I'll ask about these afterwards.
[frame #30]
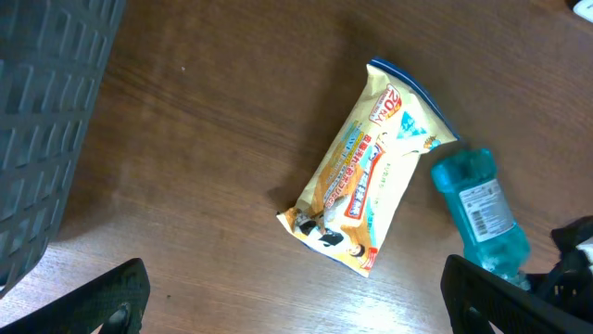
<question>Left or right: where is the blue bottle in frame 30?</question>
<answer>right</answer>
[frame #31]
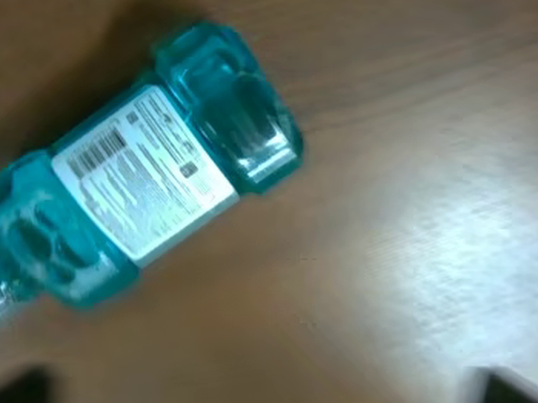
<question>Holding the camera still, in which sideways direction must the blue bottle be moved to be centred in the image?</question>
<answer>right</answer>
